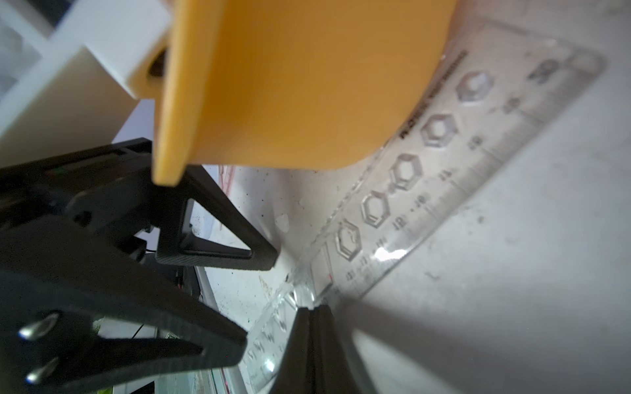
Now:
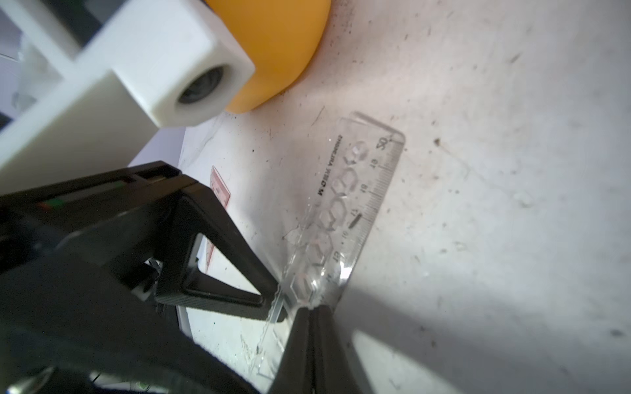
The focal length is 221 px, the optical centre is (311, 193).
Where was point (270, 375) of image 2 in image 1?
[293, 306]
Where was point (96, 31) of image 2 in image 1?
moved
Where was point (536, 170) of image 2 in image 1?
out of view
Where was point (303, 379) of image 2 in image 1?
on the gripper
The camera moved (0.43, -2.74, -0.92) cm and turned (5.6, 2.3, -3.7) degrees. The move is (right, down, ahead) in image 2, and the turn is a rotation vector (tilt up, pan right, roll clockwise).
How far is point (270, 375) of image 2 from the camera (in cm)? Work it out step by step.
In image 1: (293, 306)
Lens distortion: small, but non-square pixels can throw off triangulation
Depth ≈ 12.6 cm
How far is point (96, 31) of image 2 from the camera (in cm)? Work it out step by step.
In image 1: it moved, so can't triangulate
Depth ≈ 6.2 cm
